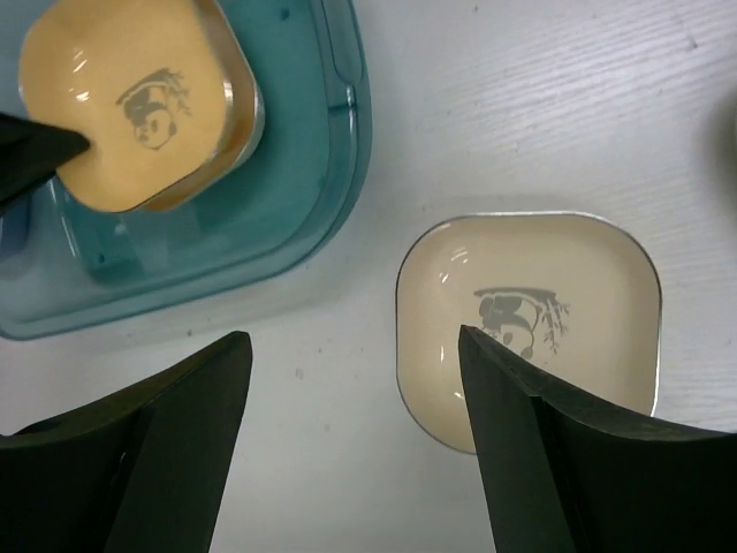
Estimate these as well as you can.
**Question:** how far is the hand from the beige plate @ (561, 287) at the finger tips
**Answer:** approx. 17.8 cm

